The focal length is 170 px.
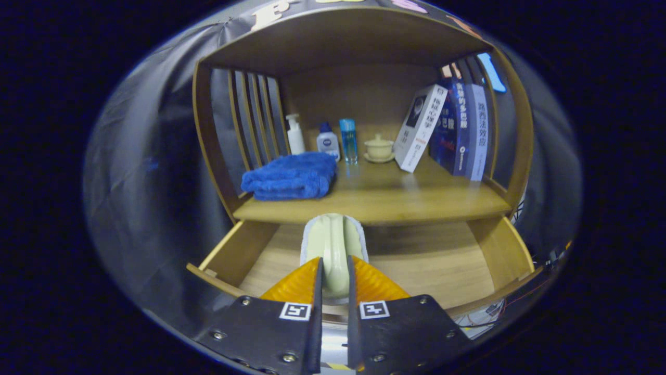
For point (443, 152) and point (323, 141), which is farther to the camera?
point (323, 141)

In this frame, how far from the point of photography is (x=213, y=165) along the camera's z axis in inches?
9.66

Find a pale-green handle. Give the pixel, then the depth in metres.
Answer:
(333, 245), 0.143 metres

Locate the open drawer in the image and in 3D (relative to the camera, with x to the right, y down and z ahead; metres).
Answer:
[458, 271], at (0.216, 0.156, 0.213)

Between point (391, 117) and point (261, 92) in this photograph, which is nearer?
point (261, 92)

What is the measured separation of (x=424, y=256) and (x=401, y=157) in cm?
27.0

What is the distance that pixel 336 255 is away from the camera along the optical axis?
0.13 meters

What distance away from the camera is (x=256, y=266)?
29.8 centimetres

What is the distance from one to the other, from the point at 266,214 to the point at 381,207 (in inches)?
7.92

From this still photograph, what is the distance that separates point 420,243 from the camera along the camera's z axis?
29.9cm

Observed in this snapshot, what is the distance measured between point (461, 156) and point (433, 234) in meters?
0.21

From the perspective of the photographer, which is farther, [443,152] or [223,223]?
[223,223]

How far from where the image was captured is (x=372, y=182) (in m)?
0.36

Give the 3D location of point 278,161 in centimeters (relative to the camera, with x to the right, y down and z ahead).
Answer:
(-13.4, -8.7, 37.4)

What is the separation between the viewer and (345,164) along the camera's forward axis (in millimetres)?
488

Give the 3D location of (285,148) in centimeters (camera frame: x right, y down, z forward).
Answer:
(-16.6, -17.1, 52.2)

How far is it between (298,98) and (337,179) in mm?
361

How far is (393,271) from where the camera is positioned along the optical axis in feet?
0.83

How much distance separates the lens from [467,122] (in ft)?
0.82
